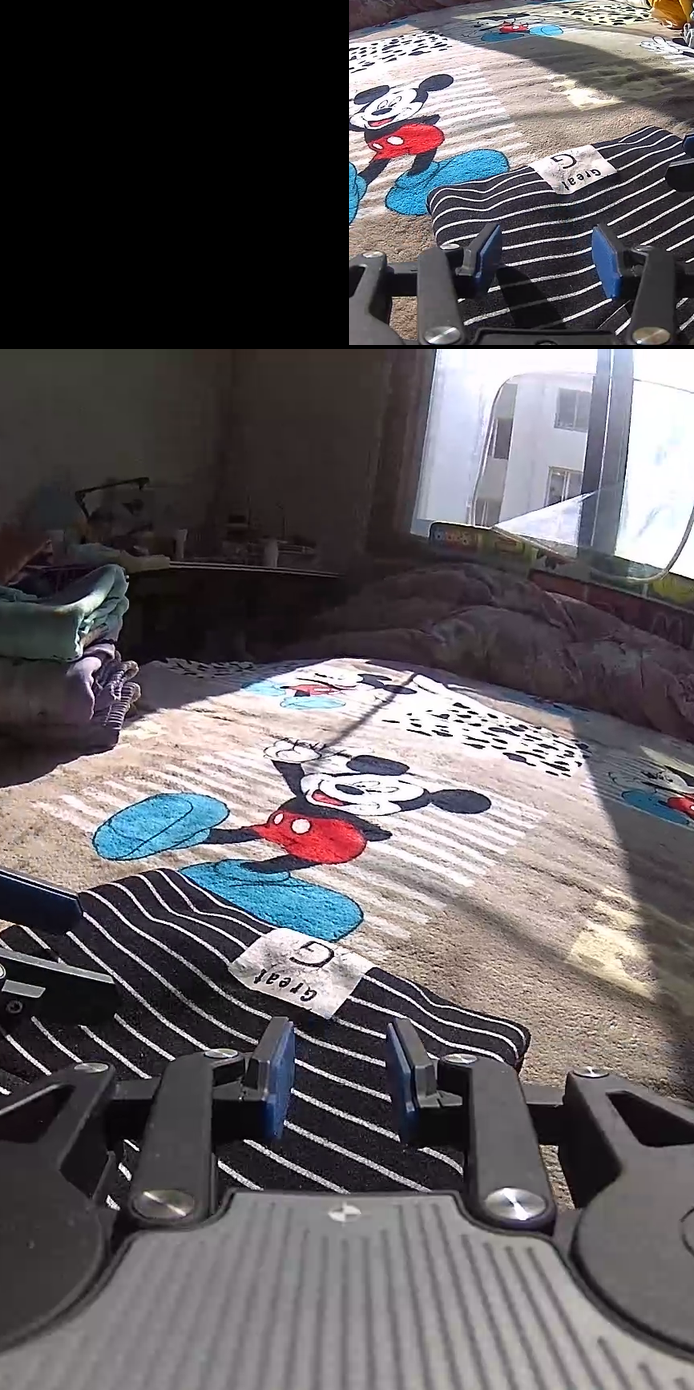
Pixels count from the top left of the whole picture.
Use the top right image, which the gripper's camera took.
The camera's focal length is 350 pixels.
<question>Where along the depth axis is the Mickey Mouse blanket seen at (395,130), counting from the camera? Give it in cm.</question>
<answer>40.4 cm</answer>
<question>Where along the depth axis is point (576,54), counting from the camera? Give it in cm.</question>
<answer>58.7 cm</answer>
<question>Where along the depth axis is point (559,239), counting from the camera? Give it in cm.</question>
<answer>18.1 cm</answer>
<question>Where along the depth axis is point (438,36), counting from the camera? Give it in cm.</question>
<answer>84.2 cm</answer>
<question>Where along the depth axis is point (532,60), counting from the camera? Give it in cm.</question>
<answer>56.8 cm</answer>
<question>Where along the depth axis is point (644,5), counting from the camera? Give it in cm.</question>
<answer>95.0 cm</answer>
